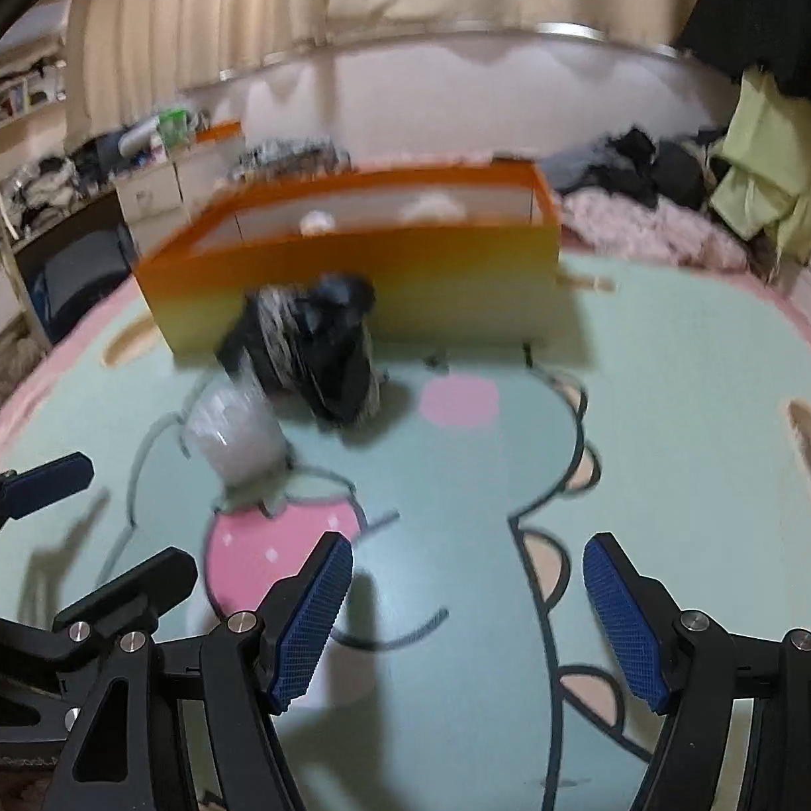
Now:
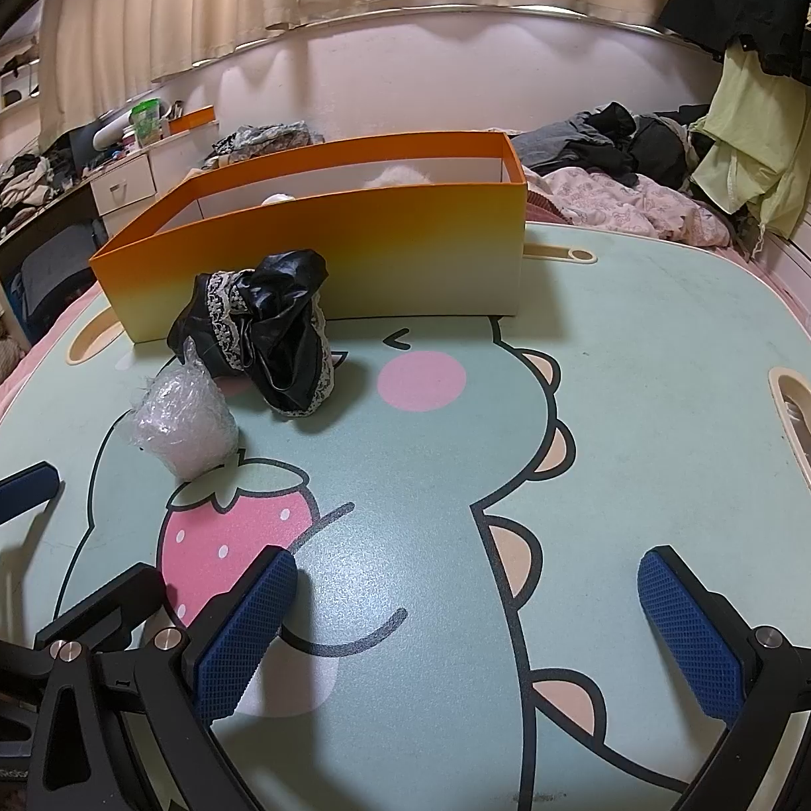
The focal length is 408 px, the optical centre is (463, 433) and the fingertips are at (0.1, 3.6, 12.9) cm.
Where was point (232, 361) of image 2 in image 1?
[283, 378]
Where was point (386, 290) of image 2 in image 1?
[425, 317]
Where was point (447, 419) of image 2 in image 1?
[484, 438]
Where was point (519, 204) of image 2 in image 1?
[553, 243]
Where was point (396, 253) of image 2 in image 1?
[437, 283]
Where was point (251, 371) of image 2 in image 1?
[303, 388]
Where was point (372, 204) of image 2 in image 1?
[416, 239]
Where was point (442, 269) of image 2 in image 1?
[480, 300]
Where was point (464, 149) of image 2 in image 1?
[495, 181]
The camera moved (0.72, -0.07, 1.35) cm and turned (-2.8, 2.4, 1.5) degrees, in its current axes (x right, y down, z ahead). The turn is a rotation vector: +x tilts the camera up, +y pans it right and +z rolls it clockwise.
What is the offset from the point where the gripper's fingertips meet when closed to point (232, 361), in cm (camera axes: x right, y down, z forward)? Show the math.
Same point in image 1: (283, 378)
Lens distortion: too large to triangulate
Depth ≈ 13.2 cm
Right of the camera ≈ -8.6 cm
Down from the camera ≈ -2.7 cm
From the fingertips = (right, down, depth) − fingertips = (-8.6, -2.7, 13.2) − (0.1, 3.6, 12.9) = (-8.7, -6.3, 0.3) cm
Between the fingers? no
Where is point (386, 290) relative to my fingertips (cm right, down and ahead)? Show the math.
Same point in image 1: (425, 317)
Lens distortion: too large to triangulate
Depth ≈ 17.3 cm
Right of the camera ≈ -3.5 cm
Down from the camera ≈ -6.4 cm
From the fingertips = (right, down, depth) − fingertips = (-3.5, -6.4, 17.3) − (0.1, 3.6, 12.9) = (-3.6, -10.0, 4.4) cm
Between the fingers? no
